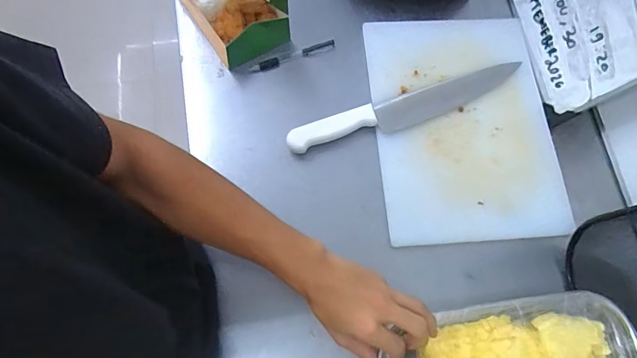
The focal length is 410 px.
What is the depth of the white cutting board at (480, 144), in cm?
59.2
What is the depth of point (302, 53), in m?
0.62
